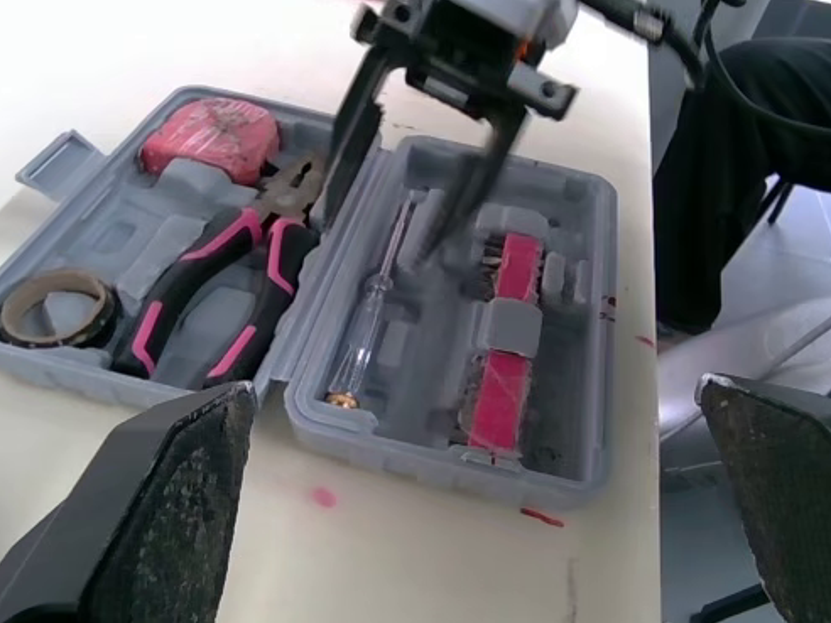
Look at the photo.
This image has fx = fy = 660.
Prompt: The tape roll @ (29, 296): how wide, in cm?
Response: roughly 4.2 cm

